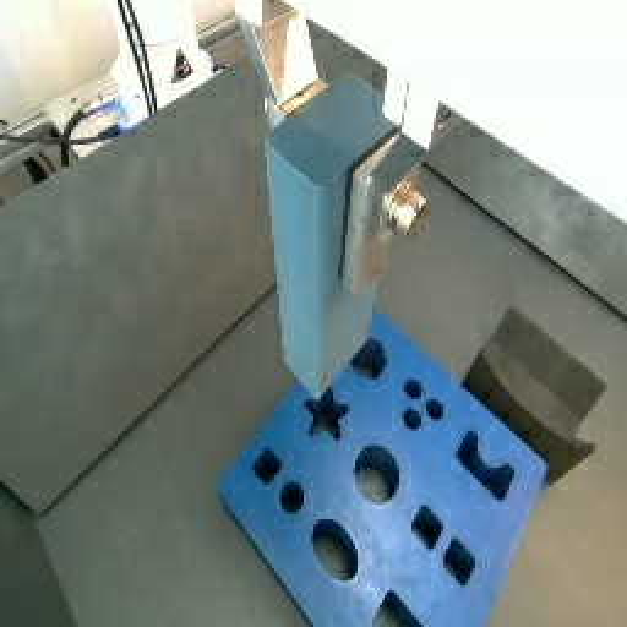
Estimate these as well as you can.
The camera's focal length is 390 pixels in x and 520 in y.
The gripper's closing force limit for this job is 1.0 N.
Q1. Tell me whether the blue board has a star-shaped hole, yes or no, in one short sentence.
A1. Yes, the blue board has a star-shaped hole.

Q2. How far from the camera would you say the dark-blue board near (258, 466) is in m?
A2. 0.380 meters

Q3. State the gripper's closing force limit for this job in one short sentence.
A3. The gripper's closing force limit is 1.0 N.

Q4. need distance the dark-blue board near (258, 466) to the spot at pixel (167, 20)
Give it in m.
A4. 0.466 meters

Q5. camera to the spot at pixel (586, 593) distance pls
Give it in m.
A5. 0.364 meters

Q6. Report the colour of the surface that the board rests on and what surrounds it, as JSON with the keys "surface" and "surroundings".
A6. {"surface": "grey", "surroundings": "grey upright panels"}

Q7. Give the depth of the spot at pixel (167, 20) relative to the camera. Give it in m.
A7. 0.526 meters

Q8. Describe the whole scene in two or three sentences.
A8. A gripper holds a long blue-grey block upright above a blue board with cutouts of various shapes, including a star and ovals. A dark block with a curved, scooped-out side lies next to the board on a grey surface. Grey panels stand around the area, with white equipment and cables visible behind them.

